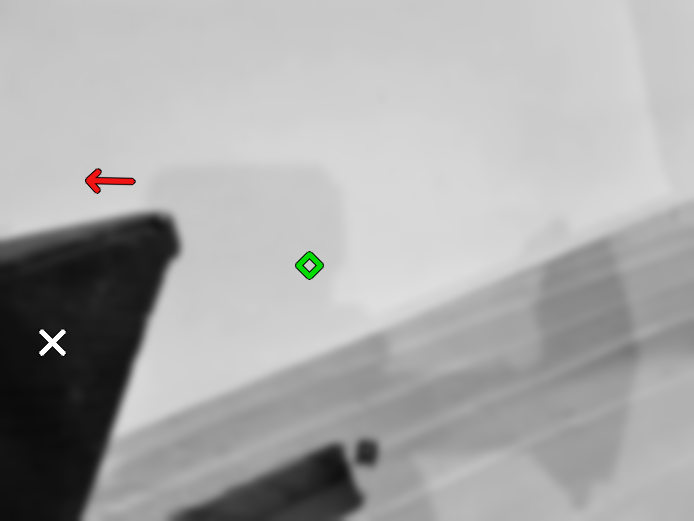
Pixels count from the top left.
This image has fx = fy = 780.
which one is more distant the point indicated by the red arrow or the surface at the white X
the point indicated by the red arrow
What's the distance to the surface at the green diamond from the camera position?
20.5 centimetres
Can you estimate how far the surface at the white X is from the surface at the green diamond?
12.3 centimetres
